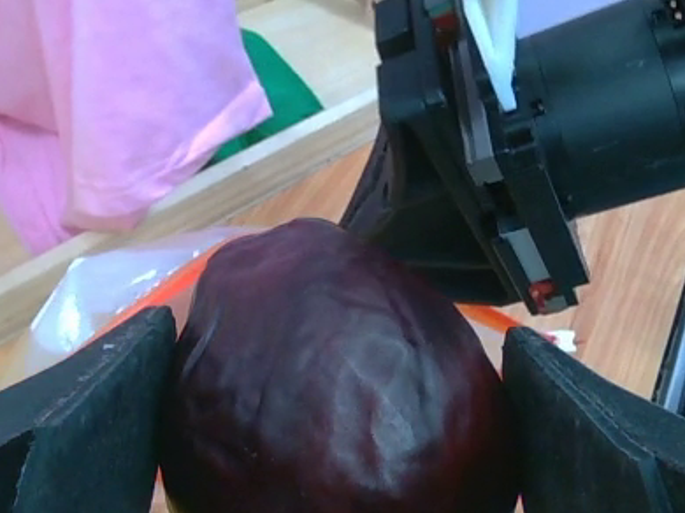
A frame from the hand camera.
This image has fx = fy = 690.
Depth comparison between the point at <399, 480> and the point at <431, 125>: which is farther?
the point at <431, 125>
Is the point at <248, 209> or is the point at <129, 158> the farther one from the camera?
the point at <248, 209>
Let me know the depth of the point at <598, 108>.
175 mm
Tell me the distance from the viewpoint to the point at <357, 390>.
110 mm
Please report the distance between the lens and the point at <552, 489>.
114 mm
Q: distance between the point at <129, 158> and the point at <357, 390>?
250 mm
